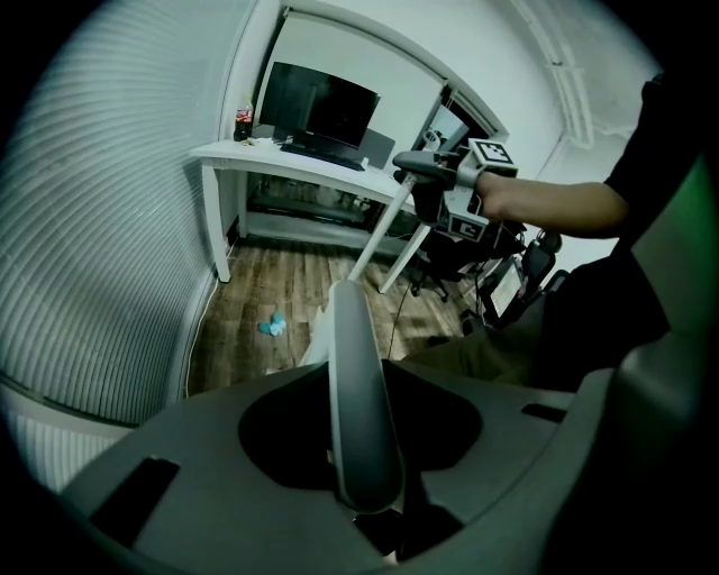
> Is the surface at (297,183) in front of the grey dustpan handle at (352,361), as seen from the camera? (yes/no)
no
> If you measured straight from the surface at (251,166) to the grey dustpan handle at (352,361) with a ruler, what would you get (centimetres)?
76.9 cm
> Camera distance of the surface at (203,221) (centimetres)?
68.2 cm
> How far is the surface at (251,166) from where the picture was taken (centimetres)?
51.3 cm
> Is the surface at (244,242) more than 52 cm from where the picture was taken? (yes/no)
yes
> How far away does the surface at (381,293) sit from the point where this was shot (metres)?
1.348 m
